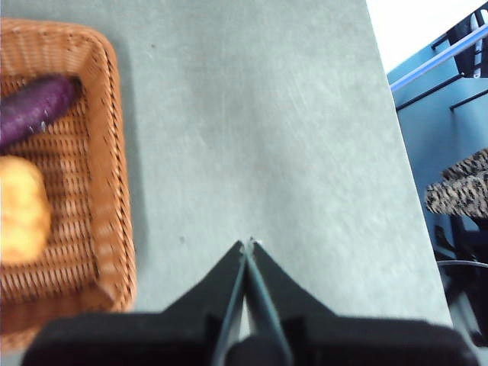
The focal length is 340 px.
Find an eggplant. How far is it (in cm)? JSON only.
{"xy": [34, 107], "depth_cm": 32.6}
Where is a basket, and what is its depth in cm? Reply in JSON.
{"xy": [107, 229], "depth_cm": 34.0}
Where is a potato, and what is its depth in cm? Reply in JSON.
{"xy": [22, 217], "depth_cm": 29.1}
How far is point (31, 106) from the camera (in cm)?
32.4
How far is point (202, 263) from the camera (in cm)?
40.8
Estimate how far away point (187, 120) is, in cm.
44.0
